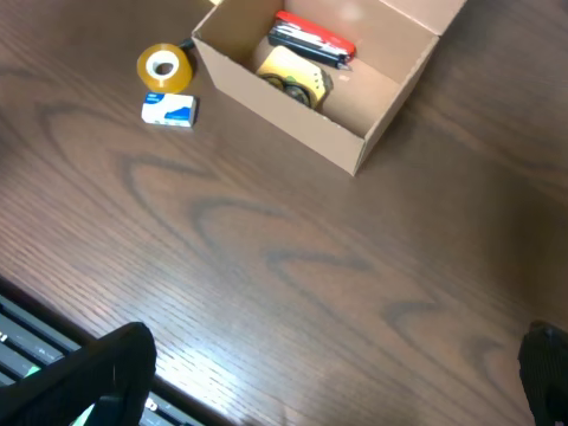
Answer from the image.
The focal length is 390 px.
the box near column 394, row 28 target offset from the jaw tips = right by 6.1 cm / up by 7.9 cm / forward by 35.7 cm
